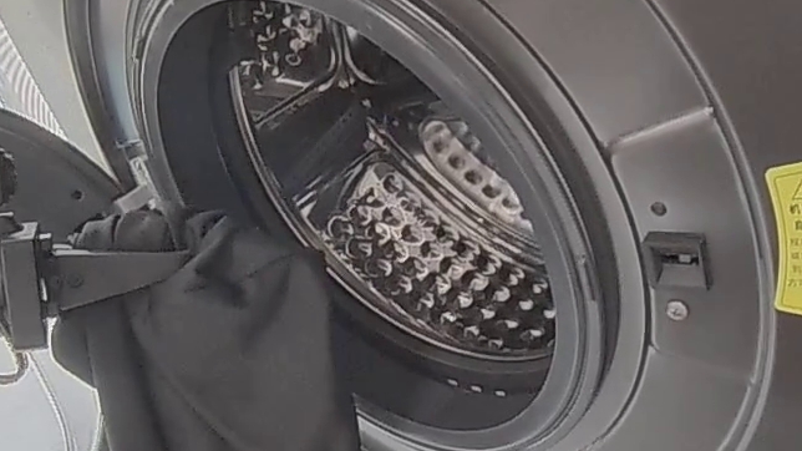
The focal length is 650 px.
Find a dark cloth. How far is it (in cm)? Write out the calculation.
Pixel: (229, 415)
Opposite edges: (103, 423), (339, 370)
Size in the image = sqrt((339 - 103)**2 + (423 - 370)**2) = 242 px
Actual size ~ 12.9 cm
Depth = focal length * actual size / size in the image = 650 * 12.9 / 242 = 34.6 cm
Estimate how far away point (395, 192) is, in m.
0.657
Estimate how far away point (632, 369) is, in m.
0.248
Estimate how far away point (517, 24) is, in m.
0.202
